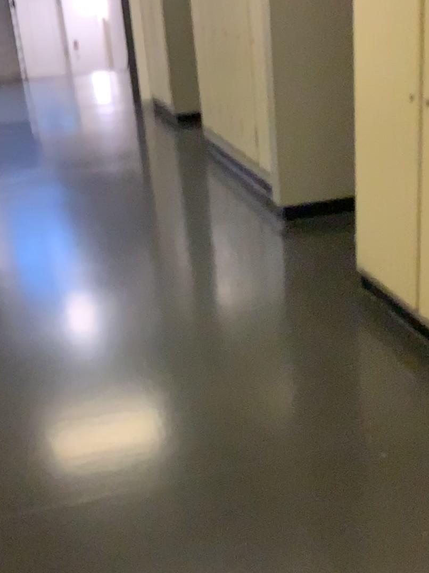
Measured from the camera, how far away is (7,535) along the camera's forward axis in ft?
7.91

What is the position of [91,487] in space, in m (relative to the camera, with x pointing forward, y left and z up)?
(2.60, 0.38, -0.62)

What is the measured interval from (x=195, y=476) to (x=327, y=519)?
0.46 metres

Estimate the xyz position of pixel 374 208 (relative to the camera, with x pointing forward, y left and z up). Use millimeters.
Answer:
(3592, -672, 326)

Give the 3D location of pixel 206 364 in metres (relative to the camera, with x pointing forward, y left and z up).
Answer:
(3.37, 0.03, -0.31)

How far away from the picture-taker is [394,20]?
3151mm

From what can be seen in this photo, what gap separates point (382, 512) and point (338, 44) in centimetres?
328

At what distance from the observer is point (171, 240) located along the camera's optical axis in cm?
485

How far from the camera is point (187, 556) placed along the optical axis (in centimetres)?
226

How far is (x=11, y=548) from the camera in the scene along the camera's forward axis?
2.36 m

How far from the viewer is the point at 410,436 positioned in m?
2.72

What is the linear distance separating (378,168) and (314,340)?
744 mm

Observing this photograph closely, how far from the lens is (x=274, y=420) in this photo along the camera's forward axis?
2901 mm

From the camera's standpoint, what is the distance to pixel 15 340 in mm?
3745

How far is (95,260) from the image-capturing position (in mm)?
4656
